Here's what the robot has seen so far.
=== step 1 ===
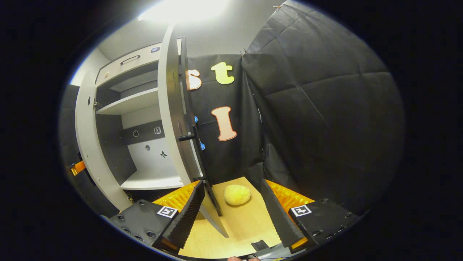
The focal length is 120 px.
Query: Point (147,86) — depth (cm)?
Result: 42.2 centimetres from the camera.
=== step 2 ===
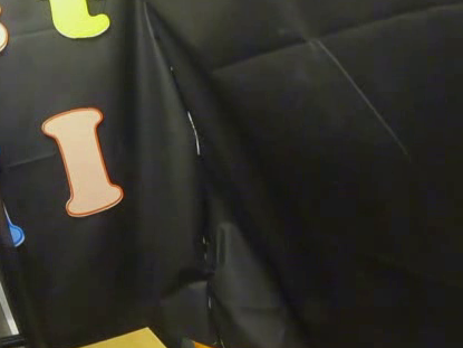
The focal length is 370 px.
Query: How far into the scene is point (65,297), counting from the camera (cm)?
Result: It's 78.3 centimetres away.
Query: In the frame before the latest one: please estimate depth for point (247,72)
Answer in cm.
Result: 86.3 centimetres or so.
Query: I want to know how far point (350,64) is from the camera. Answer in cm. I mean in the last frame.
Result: 49.0 centimetres or so.
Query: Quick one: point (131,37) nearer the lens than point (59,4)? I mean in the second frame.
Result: No
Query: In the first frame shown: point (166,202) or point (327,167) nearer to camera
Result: Closer: point (166,202)
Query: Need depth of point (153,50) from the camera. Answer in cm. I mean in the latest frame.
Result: The depth is 91.6 centimetres.
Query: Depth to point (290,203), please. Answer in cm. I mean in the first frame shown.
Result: Maybe 7.8 centimetres.
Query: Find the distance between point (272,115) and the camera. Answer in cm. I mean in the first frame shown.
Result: 76.5 centimetres, roughly.
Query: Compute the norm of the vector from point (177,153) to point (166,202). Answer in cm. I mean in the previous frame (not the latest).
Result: Around 8.5 centimetres, point to point.
